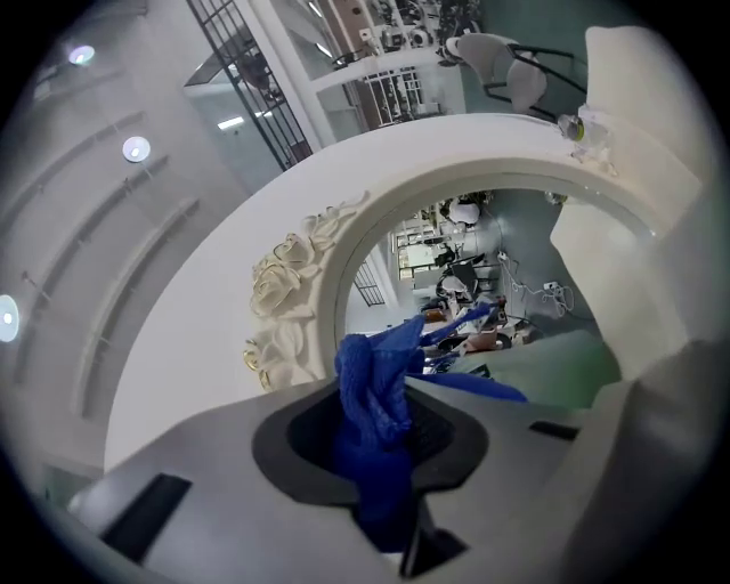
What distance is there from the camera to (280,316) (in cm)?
13.3

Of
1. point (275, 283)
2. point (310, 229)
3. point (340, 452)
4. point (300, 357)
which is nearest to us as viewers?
point (340, 452)

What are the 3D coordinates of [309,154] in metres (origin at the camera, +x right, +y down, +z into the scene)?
(-1.118, -2.821, 2.906)

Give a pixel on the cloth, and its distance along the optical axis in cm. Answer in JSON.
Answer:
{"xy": [373, 412], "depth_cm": 8.1}

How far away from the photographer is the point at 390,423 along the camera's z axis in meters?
0.075

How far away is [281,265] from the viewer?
0.521ft

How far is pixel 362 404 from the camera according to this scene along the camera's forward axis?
0.084 m

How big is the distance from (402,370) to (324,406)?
4.8 centimetres

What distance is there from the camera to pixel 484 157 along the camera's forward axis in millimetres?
214

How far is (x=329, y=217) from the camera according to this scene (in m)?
0.204

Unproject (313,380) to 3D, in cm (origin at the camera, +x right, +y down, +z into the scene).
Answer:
(-3.3, 5.8, 10.3)

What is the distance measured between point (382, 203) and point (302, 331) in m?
0.198

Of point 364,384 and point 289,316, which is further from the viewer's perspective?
point 289,316

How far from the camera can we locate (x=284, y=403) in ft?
0.224

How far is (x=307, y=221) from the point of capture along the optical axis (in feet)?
0.650

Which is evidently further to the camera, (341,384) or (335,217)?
(335,217)

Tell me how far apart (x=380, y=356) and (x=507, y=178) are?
14.94 inches

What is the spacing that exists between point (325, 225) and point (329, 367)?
6.25 inches

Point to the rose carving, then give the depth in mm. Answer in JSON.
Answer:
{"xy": [284, 286], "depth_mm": 144}
